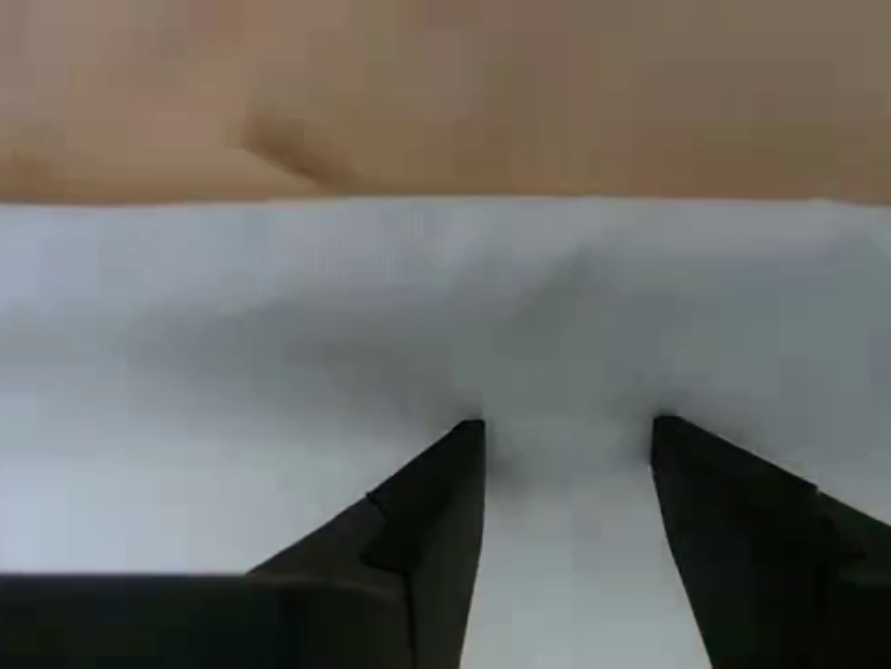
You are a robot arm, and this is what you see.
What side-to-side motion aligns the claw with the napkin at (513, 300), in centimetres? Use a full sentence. With respect to the gripper tips, the lateral displacement of the napkin at (513, 300) is 1.1 cm to the left.
